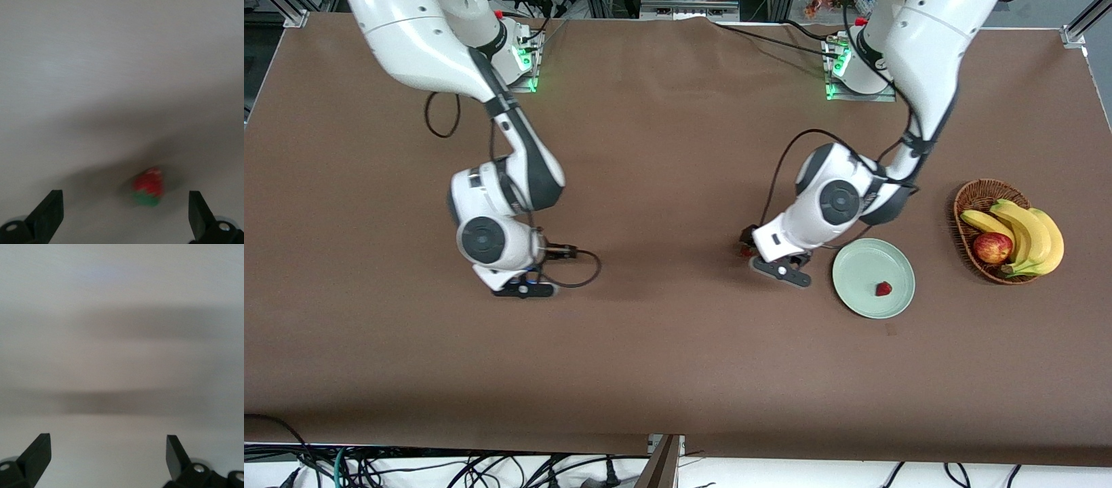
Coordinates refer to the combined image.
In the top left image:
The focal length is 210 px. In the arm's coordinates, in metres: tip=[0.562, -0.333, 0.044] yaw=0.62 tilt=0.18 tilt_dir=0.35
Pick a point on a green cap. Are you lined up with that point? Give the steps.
Green cap: at (148, 187)
Spot straight below the gripper: (121, 170)
Gap right in the image ≈ 0.025 m
Gap up in the image ≈ -0.012 m
Image right, in the arm's axes = (cos(yaw), sin(yaw)) = (cos(0.62), sin(0.62)) = (0.814, 0.581)
Image up, in the arm's axes = (-sin(yaw), cos(yaw)) = (-0.581, 0.814)
Move = gap right × image right + gap up × image up = 0.025 × (0.814, 0.581) + (-0.012) × (-0.581, 0.814) = (0.027, 0.005) m
Target = tip + move = (0.562, -0.333) + (0.027, 0.005) = (0.589, -0.328) m
Length of the move = √(0.027² + 0.005²) = 0.027 m
Lined up (within 0.02 m)? 0.027 ≥ 0.02, so no
